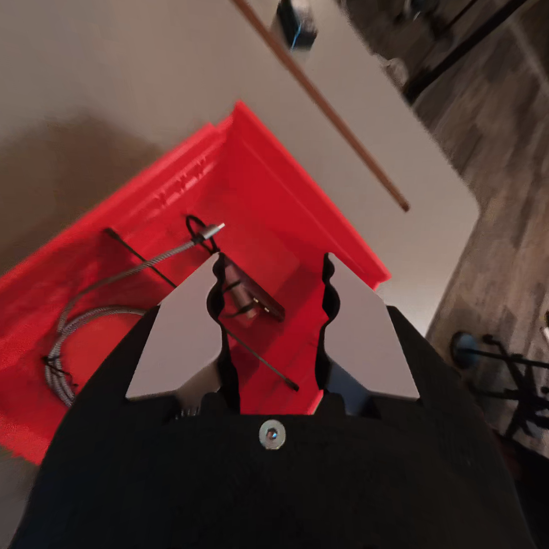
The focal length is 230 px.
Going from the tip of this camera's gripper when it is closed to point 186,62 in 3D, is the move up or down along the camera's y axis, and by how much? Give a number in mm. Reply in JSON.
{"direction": "up", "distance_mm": 242}

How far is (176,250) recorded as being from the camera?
19.7cm

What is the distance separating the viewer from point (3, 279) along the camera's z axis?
124mm

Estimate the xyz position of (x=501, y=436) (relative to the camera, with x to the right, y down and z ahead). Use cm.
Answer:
(131.5, 94.0, 133.7)

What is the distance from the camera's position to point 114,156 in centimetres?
24.1

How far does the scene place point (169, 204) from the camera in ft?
0.682

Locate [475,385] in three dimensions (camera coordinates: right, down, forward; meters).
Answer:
(1.347, 0.740, 1.542)

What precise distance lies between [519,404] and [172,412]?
88.06 inches

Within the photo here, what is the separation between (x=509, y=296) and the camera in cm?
179.1

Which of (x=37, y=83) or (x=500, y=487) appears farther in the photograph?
(x=37, y=83)

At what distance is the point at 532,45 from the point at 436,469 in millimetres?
4140

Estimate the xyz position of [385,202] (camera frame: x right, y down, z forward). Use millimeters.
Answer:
(187, -121, 388)

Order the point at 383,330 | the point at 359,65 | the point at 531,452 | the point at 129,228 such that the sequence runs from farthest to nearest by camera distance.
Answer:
the point at 531,452
the point at 359,65
the point at 129,228
the point at 383,330

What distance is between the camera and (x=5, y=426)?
0.155 meters

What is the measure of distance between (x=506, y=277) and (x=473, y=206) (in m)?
1.932

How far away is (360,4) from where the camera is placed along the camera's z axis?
57.09 inches

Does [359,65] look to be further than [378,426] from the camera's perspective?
Yes

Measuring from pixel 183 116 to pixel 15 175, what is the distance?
172 millimetres

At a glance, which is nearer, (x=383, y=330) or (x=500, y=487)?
(x=500, y=487)

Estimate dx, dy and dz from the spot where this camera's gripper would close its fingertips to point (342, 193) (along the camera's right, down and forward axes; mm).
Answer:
(105, -111, 201)

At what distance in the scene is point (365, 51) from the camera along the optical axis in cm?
39.7

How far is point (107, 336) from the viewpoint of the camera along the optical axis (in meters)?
0.223

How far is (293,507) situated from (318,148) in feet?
1.262

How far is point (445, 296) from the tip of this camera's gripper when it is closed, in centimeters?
176.3

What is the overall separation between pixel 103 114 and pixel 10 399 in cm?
27.0

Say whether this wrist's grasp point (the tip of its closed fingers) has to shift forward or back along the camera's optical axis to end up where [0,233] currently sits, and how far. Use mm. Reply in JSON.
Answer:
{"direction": "forward", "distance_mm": 49}

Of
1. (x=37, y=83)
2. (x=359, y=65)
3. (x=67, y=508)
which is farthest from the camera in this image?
(x=359, y=65)
